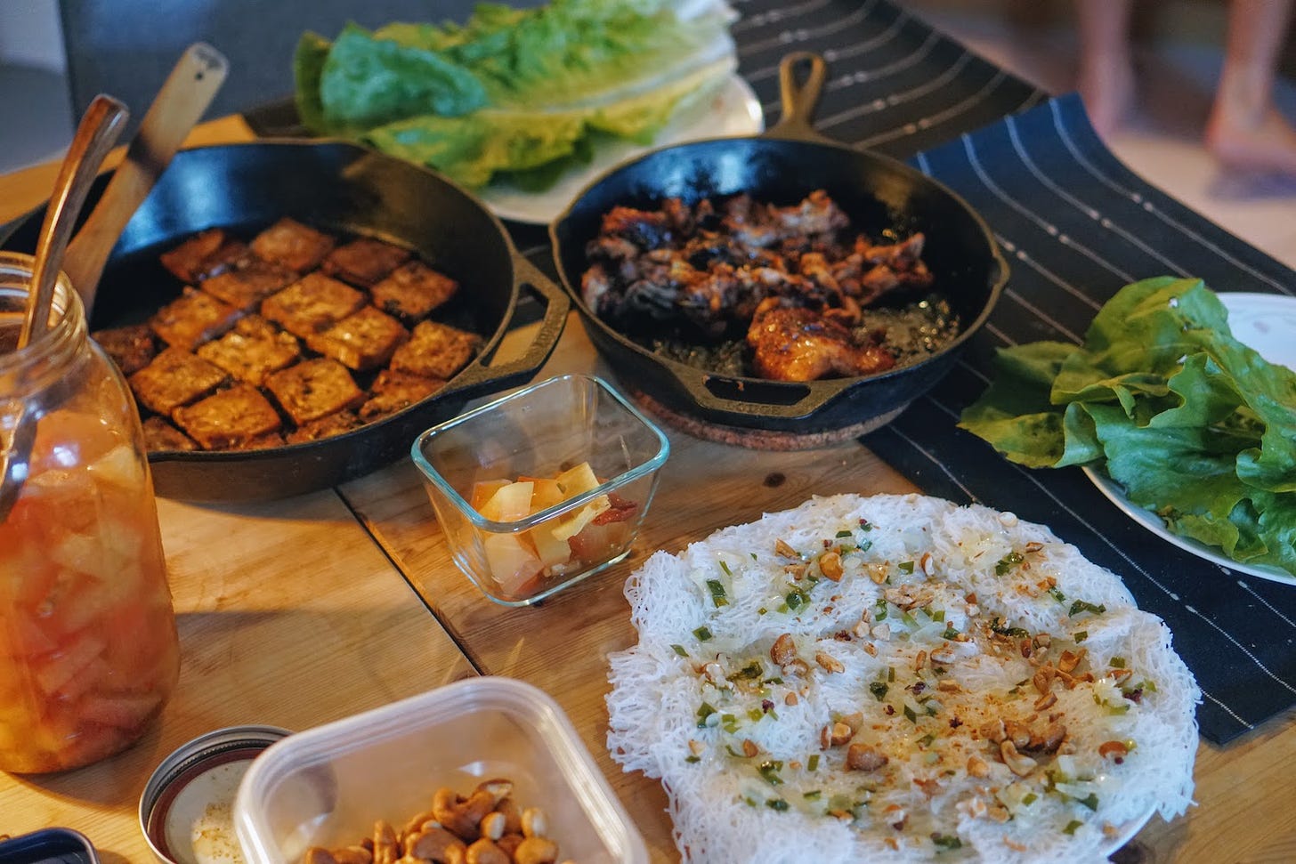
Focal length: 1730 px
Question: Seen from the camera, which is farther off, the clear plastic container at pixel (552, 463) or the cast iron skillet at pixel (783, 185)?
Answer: The farther one is the cast iron skillet.

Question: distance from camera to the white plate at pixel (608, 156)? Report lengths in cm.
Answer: The white plate at pixel (608, 156) sits about 120.3 centimeters away.

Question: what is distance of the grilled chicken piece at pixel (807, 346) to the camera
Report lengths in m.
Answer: That's 0.950 meters.

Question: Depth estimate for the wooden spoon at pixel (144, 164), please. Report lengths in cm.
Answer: Roughly 85.5 centimeters.

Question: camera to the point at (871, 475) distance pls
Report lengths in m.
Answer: About 0.950 meters from the camera.

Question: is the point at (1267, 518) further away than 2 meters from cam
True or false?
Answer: false

